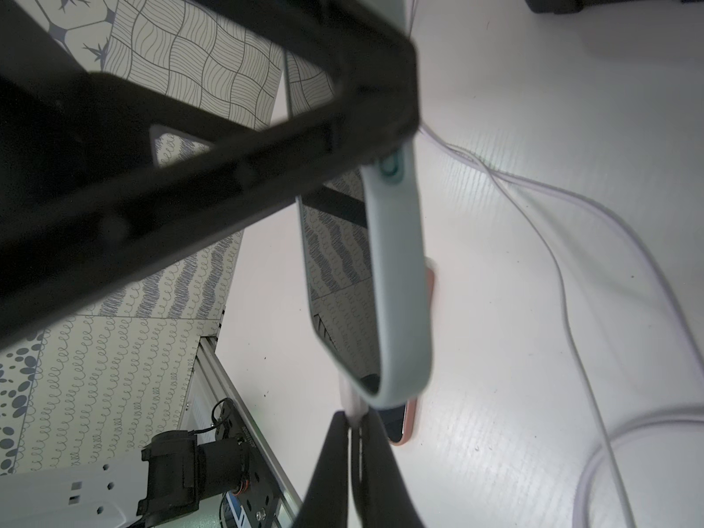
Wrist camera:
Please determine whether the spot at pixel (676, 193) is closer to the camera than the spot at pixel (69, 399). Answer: yes
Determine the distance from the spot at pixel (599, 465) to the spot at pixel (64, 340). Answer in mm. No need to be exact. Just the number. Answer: 790
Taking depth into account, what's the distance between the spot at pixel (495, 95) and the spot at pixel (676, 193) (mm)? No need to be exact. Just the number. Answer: 144
